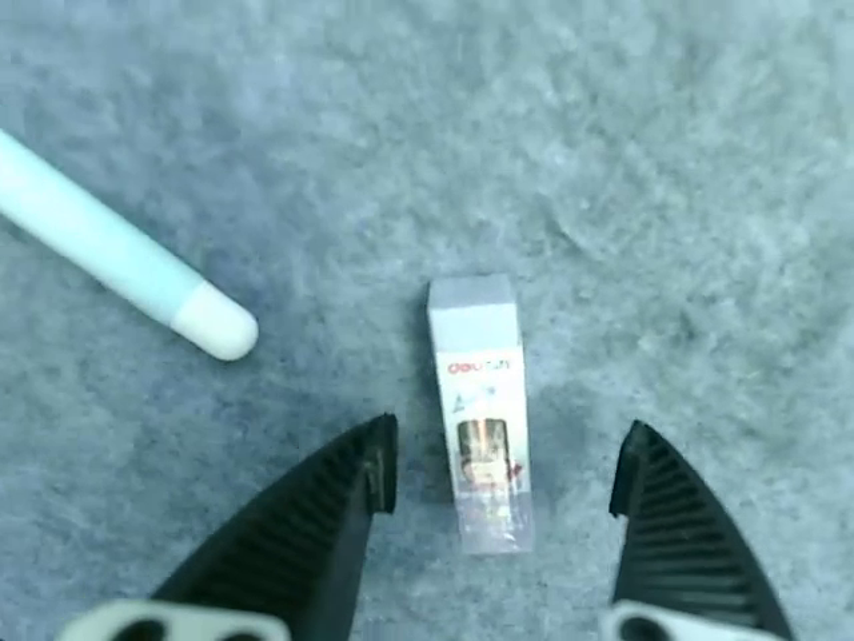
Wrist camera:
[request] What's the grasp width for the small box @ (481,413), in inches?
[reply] 0.7 inches
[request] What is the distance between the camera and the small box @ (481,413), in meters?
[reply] 0.120 meters
